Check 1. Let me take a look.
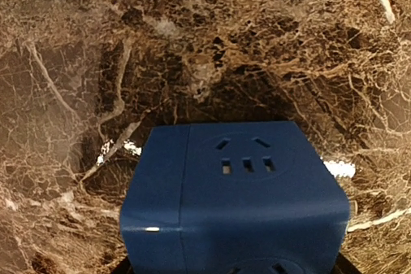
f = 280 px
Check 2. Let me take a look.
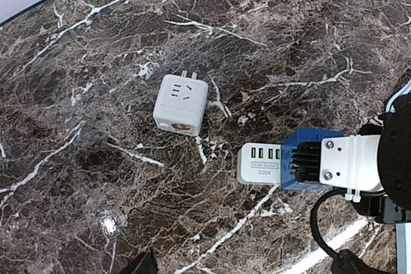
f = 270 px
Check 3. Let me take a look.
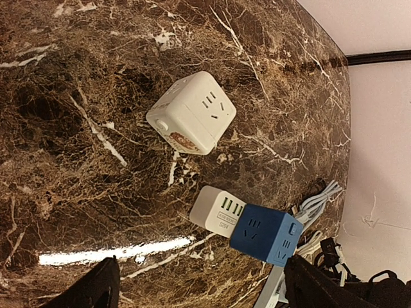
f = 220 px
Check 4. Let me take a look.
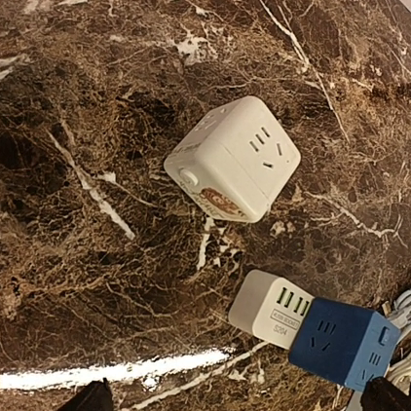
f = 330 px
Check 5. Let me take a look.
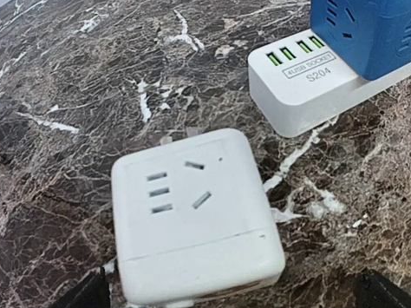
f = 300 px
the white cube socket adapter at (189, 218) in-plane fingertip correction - left by 1.6 cm; up by 2.4 cm
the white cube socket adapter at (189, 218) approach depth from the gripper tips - 1.3 cm
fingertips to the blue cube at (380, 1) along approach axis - 6.1 cm
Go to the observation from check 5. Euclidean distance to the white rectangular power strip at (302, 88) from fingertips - 10.6 cm
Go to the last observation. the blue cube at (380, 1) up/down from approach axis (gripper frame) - up by 9.6 cm
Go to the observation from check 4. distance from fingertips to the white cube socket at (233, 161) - 12.5 cm
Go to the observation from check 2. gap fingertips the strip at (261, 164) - 23.6 cm
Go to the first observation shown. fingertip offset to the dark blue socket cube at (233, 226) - left by 0.2 cm; up by 3.6 cm; back by 1.6 cm
